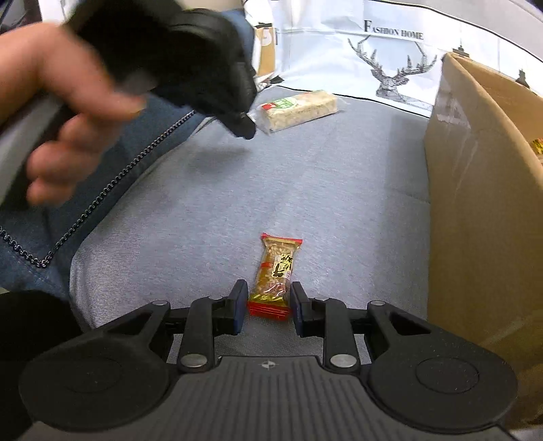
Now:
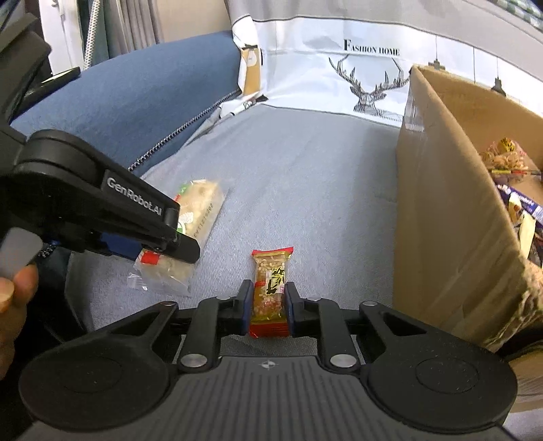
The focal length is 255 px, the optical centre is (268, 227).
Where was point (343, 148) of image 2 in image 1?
[368, 136]
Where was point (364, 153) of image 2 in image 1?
[391, 143]
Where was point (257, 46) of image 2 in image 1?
[271, 25]
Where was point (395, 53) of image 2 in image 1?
[419, 36]
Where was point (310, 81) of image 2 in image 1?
[329, 63]
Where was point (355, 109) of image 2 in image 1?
[378, 93]
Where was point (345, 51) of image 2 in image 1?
[365, 32]
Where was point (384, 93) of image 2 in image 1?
[407, 78]
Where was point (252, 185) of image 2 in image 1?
[270, 176]
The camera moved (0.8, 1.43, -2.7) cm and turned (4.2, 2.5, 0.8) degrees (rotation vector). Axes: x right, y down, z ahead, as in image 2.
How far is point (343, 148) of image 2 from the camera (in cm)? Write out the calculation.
Match in image 1: (368, 136)
Lens distortion: too large to triangulate
Depth ~ 32.7 cm
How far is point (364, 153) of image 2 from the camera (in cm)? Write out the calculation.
Match in image 1: (391, 143)
Lens distortion: too large to triangulate
Depth ~ 31.7 cm
